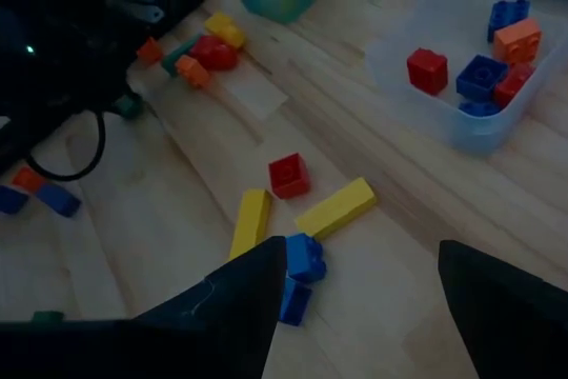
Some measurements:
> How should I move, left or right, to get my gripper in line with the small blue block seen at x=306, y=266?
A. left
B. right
A
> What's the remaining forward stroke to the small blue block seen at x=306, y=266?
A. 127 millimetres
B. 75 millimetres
A
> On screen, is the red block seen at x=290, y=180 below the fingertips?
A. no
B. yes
A
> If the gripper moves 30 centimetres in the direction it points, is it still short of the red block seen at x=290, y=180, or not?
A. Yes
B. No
B
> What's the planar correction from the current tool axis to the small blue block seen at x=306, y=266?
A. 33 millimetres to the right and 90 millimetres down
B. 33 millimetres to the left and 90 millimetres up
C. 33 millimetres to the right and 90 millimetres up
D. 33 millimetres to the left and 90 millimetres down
D
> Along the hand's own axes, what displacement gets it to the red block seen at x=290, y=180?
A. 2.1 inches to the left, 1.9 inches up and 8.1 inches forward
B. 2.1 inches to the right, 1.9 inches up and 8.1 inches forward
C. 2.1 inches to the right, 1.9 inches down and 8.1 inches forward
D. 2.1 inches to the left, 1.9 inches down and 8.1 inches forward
D
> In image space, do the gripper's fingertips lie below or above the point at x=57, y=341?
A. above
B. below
A
